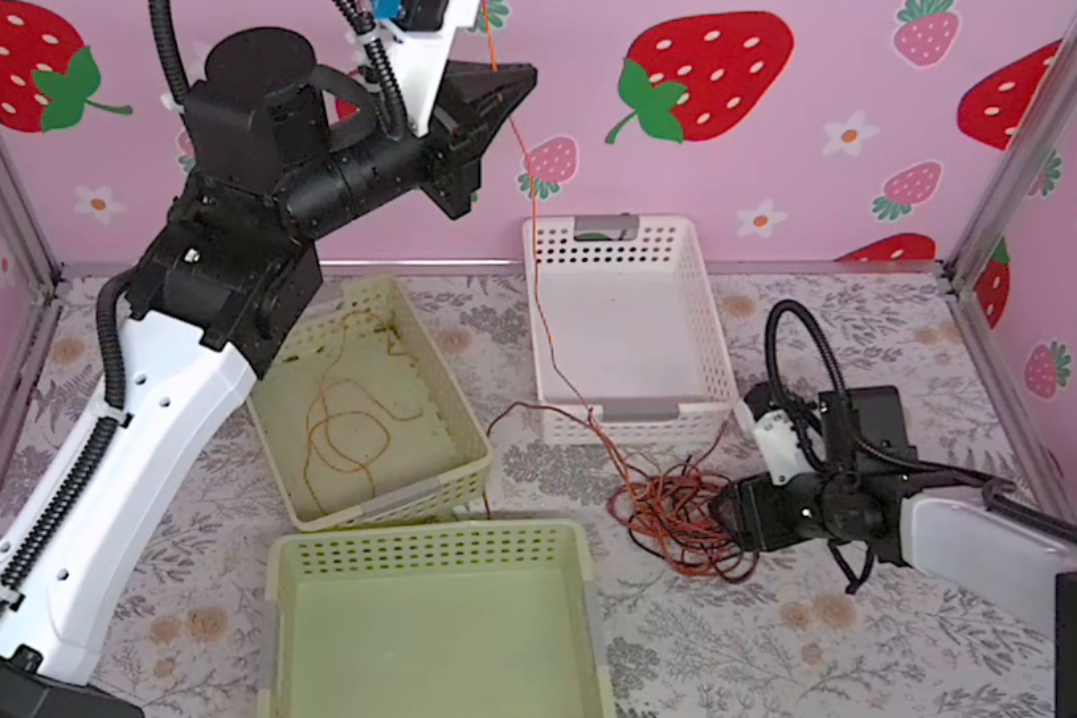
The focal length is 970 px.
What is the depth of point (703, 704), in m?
0.88
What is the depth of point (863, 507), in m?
0.72
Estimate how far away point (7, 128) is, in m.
1.09
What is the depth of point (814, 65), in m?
1.06
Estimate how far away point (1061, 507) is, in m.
1.07
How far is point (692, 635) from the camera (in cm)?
92.7
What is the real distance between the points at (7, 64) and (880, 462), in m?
0.95
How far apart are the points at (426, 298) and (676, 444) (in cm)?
35.9
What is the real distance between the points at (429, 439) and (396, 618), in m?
0.21
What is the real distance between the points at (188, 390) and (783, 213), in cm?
94.0
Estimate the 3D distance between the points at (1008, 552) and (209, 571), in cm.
70.7
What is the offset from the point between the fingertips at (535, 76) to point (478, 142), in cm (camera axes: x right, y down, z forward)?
-3.8, 5.8, -6.6
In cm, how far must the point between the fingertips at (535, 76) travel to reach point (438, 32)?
11.2
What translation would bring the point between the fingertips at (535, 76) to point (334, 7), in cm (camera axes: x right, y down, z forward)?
-11.5, -0.2, -11.6
